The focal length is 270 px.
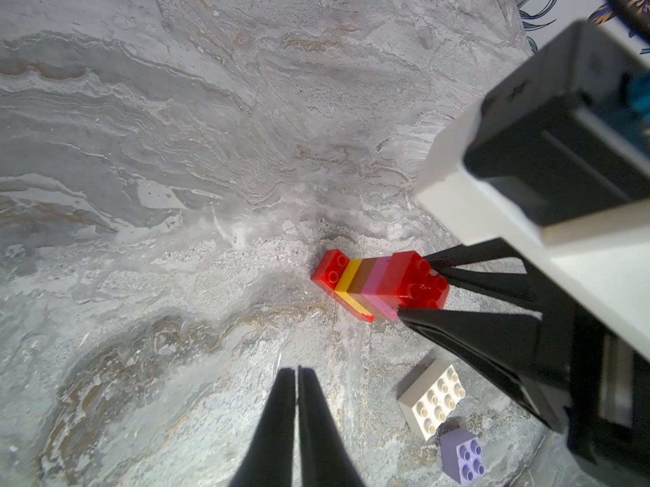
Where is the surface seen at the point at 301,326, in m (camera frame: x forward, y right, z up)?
(0.238, -0.022, -0.067)

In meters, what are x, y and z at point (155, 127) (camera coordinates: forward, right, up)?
(0.198, -0.133, 0.085)

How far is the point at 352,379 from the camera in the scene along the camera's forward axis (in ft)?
0.843

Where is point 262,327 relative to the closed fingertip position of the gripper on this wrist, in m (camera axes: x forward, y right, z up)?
(0.124, -0.043, -0.018)

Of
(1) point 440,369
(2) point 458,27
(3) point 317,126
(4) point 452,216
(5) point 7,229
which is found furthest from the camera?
(2) point 458,27

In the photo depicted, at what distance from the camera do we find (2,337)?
14.5 centimetres

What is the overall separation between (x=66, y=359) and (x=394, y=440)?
27.2 cm

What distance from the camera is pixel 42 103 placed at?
0.164 meters

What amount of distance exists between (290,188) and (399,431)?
23.9cm

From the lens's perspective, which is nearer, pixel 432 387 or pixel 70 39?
pixel 70 39

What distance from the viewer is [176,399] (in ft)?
0.613

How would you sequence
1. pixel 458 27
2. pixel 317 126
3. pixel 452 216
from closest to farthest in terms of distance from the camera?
pixel 452 216 → pixel 317 126 → pixel 458 27

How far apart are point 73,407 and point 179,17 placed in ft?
0.939

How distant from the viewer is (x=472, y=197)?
8.8cm

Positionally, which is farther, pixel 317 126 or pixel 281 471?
pixel 317 126

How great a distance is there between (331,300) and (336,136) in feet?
0.509

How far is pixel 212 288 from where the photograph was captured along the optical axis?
20.6 cm

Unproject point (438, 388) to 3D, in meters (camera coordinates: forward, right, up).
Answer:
(0.277, 0.105, -0.128)

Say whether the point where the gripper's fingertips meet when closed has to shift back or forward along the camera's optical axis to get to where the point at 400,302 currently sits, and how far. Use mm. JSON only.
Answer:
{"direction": "forward", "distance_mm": 94}

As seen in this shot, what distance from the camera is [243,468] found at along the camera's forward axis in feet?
0.193

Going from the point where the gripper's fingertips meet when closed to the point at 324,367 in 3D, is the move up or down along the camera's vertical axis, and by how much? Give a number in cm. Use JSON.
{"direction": "down", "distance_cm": 5.4}

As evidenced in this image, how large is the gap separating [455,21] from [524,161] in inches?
18.23

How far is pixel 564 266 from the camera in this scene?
9.1cm

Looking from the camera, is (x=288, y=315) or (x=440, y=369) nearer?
(x=288, y=315)

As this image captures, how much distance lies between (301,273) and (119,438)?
6.43 inches

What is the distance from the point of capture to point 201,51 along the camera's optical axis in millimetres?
222

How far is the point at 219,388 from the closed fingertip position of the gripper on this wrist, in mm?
137
